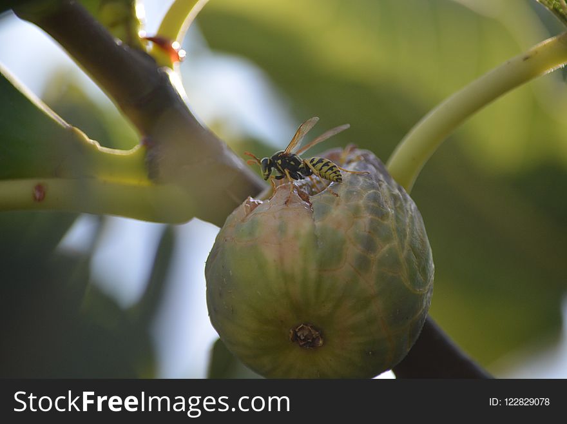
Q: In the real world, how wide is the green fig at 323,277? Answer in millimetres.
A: 37mm.
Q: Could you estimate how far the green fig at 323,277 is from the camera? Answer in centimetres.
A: 17.9cm.
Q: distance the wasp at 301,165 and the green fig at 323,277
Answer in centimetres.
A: 3.5cm.
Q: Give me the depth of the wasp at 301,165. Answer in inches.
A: 8.2in.
